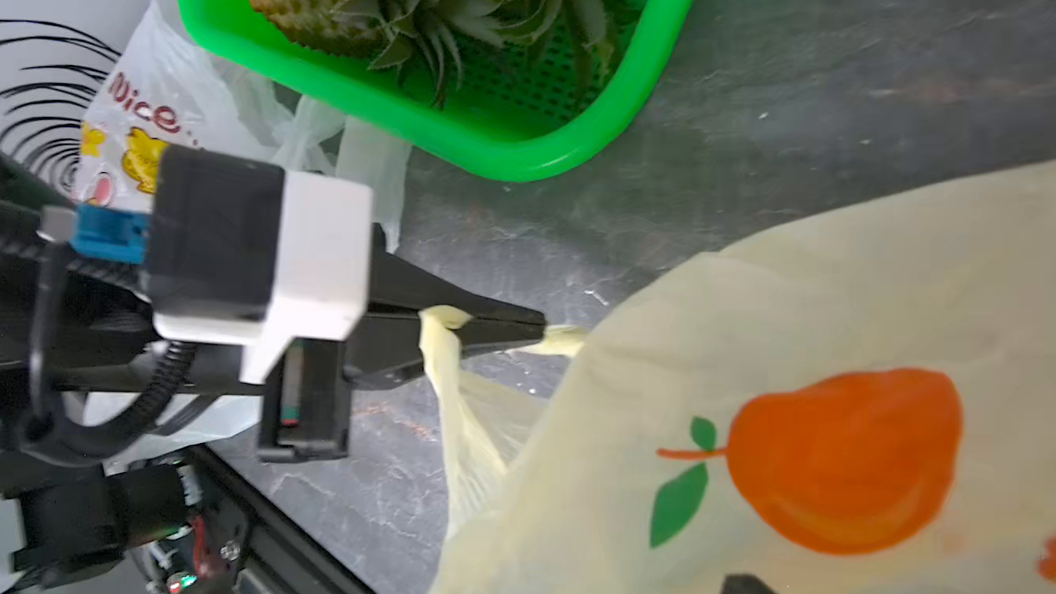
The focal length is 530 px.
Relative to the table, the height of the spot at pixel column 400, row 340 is 15.8 centimeters.
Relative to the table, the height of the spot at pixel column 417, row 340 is 15.4 centimeters.
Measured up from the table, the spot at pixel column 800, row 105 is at 0.0 centimeters.
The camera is 30.6 centimeters above the table.
